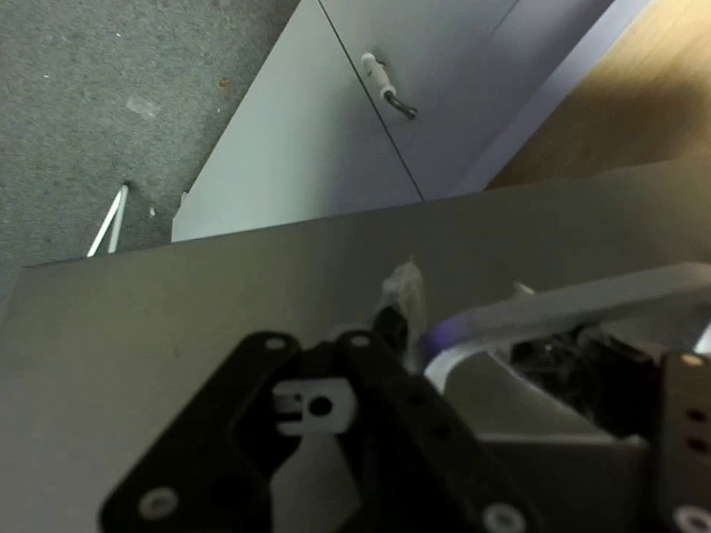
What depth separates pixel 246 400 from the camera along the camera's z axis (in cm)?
10.0

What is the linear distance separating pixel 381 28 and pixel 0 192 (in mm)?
1091

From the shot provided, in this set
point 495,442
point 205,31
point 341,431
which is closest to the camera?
point 495,442

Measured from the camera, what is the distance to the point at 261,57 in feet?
3.955

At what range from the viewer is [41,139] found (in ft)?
4.026

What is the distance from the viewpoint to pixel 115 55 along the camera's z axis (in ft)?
3.761

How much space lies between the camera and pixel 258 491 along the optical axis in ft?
0.272

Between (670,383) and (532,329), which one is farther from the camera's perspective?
(532,329)

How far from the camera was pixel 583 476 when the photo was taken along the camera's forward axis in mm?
87

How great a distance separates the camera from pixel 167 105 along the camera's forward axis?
123.3 cm

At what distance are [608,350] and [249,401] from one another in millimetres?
80

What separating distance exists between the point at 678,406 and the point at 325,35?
2.672ft

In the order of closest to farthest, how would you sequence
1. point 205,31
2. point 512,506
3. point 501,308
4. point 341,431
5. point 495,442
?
point 512,506 < point 495,442 < point 341,431 < point 501,308 < point 205,31

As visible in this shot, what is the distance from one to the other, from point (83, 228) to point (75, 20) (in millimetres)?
511

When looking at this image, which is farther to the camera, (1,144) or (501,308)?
(1,144)

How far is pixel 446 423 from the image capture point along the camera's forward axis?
0.090 meters

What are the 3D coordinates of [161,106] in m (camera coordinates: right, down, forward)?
(-0.441, -0.362, 1.233)

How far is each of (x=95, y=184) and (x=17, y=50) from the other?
1.067ft

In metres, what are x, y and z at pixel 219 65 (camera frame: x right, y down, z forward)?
(-0.300, -0.444, 1.201)

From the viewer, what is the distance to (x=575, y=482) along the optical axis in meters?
0.086

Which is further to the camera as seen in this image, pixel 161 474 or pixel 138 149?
pixel 138 149

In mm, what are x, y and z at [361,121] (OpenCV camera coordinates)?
(7, -161, 603)

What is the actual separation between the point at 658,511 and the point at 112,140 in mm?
1369
